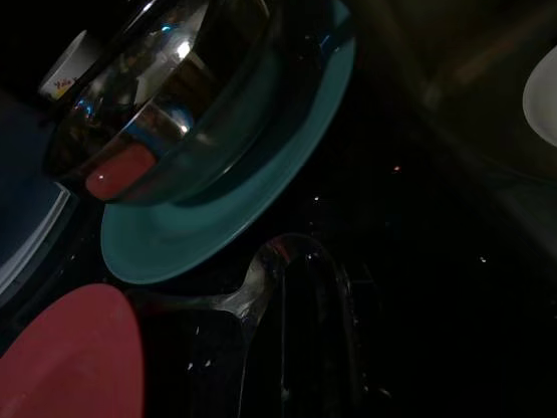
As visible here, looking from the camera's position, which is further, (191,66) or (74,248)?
(74,248)

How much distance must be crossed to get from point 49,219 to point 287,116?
1.030 feet

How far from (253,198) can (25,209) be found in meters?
0.341

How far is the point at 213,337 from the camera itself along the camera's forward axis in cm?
19.8

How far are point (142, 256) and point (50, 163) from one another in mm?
81

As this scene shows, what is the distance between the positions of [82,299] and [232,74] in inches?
6.74

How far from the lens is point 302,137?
222 mm

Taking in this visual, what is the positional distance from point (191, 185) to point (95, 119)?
118mm

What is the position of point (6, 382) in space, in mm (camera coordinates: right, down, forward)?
(-188, 120, 285)

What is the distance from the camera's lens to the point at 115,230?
30.4 cm

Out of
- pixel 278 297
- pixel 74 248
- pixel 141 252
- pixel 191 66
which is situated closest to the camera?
pixel 278 297

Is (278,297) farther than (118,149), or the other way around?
(118,149)

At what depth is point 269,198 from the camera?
204 millimetres

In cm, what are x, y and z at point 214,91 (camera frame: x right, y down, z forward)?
(-3.1, -5.7, 19.8)

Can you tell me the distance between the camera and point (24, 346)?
0.940 ft

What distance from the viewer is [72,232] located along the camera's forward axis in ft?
1.422

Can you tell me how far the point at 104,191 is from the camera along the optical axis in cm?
21.7

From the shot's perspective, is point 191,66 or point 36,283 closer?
point 191,66

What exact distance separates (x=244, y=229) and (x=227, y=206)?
40 millimetres

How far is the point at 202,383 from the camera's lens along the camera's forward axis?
185mm

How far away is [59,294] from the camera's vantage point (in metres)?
0.353

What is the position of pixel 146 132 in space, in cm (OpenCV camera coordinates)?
(-6.3, -3.7, 19.5)

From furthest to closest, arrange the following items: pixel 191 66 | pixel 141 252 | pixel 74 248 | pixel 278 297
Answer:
pixel 74 248, pixel 141 252, pixel 191 66, pixel 278 297
